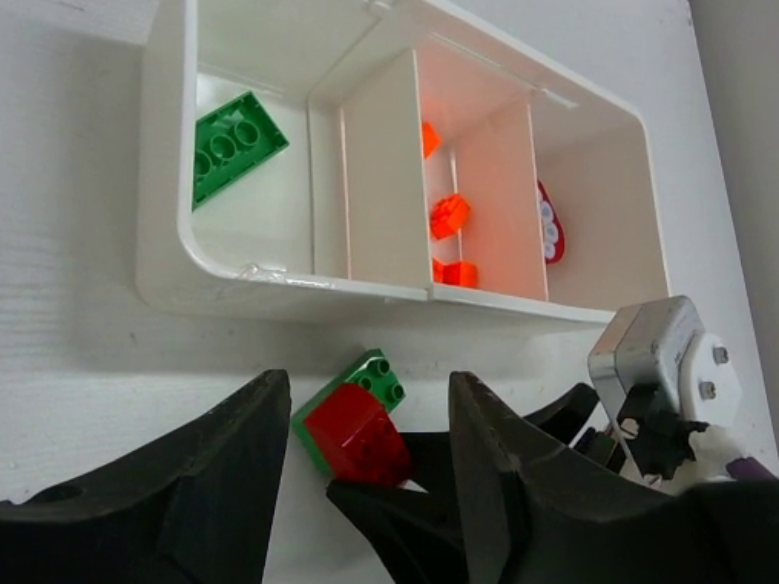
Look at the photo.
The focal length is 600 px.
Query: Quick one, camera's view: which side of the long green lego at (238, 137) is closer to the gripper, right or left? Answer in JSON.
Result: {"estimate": "right"}
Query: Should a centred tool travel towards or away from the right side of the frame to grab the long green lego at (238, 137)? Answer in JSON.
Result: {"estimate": "away from"}
